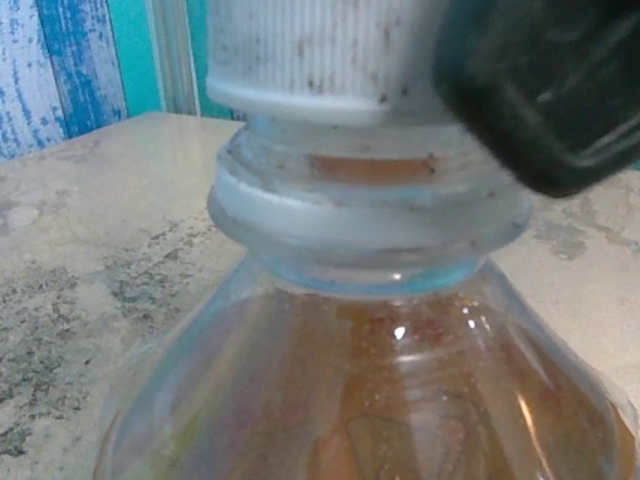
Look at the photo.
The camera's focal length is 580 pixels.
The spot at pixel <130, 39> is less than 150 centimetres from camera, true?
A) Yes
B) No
A
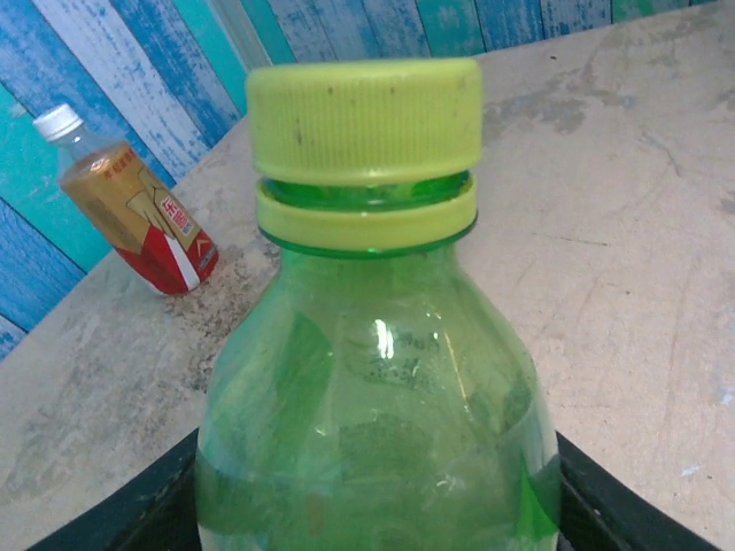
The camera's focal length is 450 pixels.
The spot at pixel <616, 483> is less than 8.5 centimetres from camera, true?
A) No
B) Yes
B
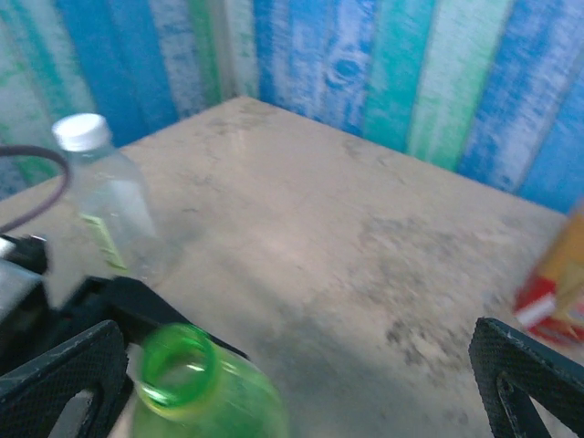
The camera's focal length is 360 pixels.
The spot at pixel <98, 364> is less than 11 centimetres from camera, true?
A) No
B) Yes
B
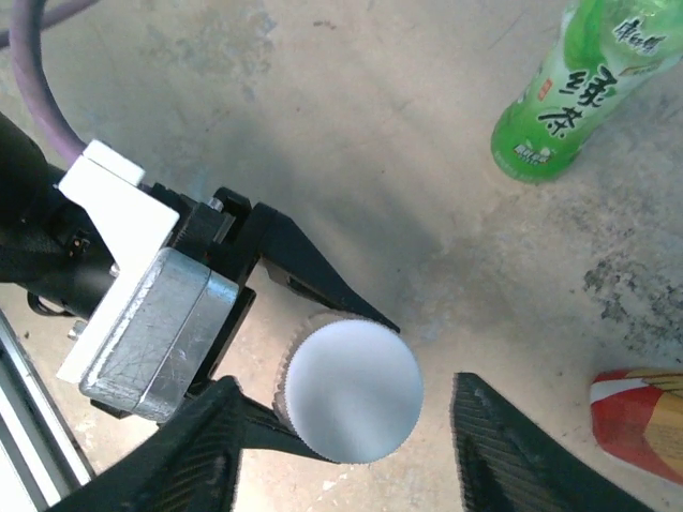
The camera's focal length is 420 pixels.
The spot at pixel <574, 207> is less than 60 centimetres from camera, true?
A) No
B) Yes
B
